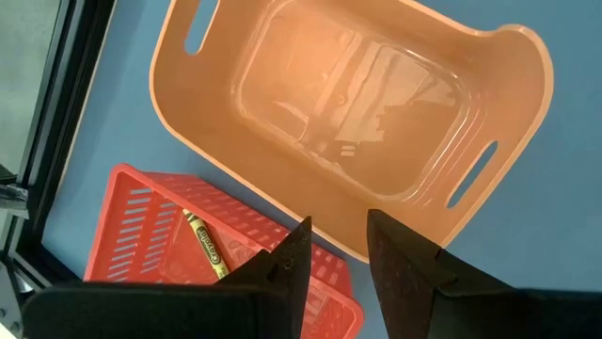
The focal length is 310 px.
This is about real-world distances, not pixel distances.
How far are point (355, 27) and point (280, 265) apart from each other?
0.491 ft

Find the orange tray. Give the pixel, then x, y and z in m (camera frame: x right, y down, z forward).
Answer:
(357, 122), at (0.032, -0.029, 0.178)

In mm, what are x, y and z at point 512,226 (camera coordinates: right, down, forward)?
(113, 29, 164)

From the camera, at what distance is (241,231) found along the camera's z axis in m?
0.162

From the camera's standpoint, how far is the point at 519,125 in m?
0.113

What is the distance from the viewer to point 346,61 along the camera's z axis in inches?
6.89

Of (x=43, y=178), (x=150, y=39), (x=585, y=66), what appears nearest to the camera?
(x=585, y=66)

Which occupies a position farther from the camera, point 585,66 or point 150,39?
point 150,39

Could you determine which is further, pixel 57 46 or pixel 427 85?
pixel 57 46

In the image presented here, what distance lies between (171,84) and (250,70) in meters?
0.053

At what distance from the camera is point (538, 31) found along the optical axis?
0.487ft

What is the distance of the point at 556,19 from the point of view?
0.146 metres

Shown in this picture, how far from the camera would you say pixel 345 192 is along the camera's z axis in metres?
0.179

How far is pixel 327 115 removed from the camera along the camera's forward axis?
18.3cm

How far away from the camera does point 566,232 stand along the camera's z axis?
157 mm

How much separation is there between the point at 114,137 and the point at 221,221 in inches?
5.74

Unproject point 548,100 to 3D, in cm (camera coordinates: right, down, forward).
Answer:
(8.1, -2.4, 9.9)

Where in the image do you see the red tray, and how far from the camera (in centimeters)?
(150,226), 21.2 centimeters

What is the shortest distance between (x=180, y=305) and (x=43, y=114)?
0.933 ft

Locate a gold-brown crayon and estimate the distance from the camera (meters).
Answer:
[204,246], 0.219 meters
